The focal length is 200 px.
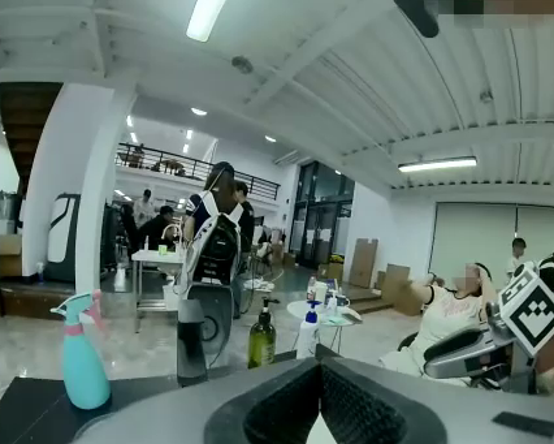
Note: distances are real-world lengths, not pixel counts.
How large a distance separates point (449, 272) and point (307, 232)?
401.9 cm

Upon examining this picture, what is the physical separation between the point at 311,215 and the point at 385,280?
294.2cm

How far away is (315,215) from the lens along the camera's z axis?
5.853 metres

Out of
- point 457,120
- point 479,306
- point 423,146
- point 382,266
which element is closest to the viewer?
point 479,306

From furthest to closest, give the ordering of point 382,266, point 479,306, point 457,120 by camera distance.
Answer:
point 382,266 → point 457,120 → point 479,306

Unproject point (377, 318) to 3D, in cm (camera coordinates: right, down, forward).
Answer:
(176.0, 168.5, 288.4)

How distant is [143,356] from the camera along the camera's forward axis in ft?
4.305

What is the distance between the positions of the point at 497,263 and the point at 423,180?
2241mm

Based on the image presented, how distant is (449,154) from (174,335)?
4300mm

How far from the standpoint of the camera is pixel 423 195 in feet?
11.949

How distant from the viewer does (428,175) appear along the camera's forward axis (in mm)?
3139

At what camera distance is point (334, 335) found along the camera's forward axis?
2103 mm

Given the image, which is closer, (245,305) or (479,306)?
(479,306)

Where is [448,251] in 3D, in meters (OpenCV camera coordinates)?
(3.461, 0.480, 3.052)

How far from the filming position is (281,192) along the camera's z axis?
636.2 centimetres

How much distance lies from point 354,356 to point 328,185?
185.86 inches

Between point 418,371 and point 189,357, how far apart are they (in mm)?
1044

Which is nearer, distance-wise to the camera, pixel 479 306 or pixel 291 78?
pixel 479 306

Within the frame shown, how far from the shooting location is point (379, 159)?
10.480 feet

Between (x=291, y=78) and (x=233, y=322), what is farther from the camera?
(x=233, y=322)

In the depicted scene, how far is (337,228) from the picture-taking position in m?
5.295

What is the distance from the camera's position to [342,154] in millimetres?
3406

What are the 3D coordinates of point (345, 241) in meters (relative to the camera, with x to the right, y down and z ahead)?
(1.830, 0.498, 5.060)
